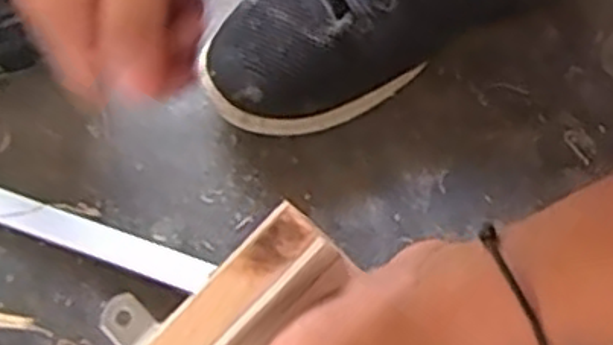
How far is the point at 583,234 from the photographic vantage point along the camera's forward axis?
0.259 meters

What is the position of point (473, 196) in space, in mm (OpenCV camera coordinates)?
(98, 14, 497)

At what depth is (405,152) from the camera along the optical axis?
1.666ft

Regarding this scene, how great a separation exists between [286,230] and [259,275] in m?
0.017

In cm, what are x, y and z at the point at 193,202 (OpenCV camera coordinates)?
(-6.4, 1.7, 50.0)

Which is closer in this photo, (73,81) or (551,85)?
(73,81)

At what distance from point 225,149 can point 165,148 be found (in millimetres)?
36

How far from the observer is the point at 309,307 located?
281mm

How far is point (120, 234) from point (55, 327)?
2.34 inches

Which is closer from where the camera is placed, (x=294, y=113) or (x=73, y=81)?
(x=73, y=81)

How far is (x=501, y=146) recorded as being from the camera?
0.510 meters

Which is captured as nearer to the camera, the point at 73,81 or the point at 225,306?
the point at 225,306

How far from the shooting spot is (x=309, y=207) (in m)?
0.493

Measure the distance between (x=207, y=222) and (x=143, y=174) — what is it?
0.049 meters

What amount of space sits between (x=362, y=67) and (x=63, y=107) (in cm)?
18.3

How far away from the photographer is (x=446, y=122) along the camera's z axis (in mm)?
516

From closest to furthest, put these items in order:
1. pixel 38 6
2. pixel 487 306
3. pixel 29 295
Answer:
pixel 487 306, pixel 38 6, pixel 29 295

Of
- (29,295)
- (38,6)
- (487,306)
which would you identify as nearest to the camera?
(487,306)

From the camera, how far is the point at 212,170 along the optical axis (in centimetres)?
50.7

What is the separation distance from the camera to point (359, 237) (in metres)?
0.482

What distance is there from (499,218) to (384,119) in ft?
0.297

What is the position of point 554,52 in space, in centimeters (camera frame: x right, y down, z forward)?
(15.6, -7.6, 53.1)

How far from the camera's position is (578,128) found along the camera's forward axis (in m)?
0.515
